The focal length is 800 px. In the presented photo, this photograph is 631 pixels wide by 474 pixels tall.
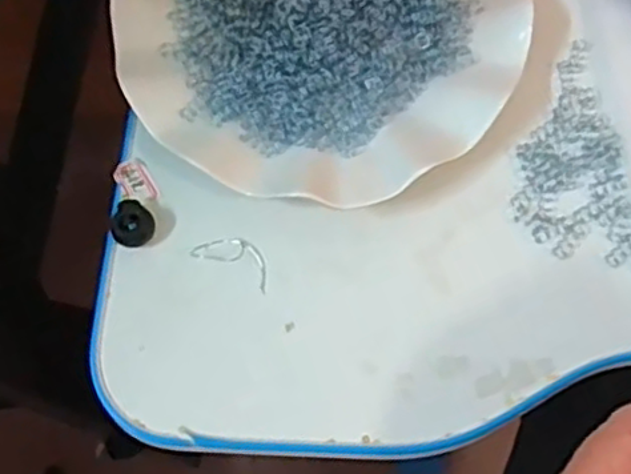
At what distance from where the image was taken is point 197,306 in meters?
0.335

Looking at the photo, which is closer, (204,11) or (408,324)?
(408,324)

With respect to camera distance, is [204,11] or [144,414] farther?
[204,11]

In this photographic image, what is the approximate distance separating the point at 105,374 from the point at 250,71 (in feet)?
0.462

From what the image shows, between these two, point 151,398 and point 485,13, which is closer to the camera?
point 151,398

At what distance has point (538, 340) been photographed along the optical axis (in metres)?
0.323

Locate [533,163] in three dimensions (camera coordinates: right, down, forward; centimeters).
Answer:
(9.6, -3.3, 34.7)

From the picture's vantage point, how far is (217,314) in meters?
0.334

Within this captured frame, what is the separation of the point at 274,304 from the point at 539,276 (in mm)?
111

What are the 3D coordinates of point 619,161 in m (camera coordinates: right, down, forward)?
(0.133, -0.033, 0.343)

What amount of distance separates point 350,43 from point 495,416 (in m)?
0.171

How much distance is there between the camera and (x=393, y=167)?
1.087ft

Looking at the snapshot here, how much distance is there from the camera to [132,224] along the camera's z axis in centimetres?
34.1

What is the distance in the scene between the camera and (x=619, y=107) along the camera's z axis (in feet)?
1.150

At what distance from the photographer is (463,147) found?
1.085ft

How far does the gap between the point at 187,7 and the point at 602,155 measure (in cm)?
20.1

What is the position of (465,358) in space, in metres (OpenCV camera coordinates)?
(0.060, 0.049, 0.323)

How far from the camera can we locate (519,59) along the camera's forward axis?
1.120 feet

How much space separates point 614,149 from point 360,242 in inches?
4.72

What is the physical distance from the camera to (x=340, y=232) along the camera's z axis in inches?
13.51

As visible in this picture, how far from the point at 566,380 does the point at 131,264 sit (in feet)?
0.607
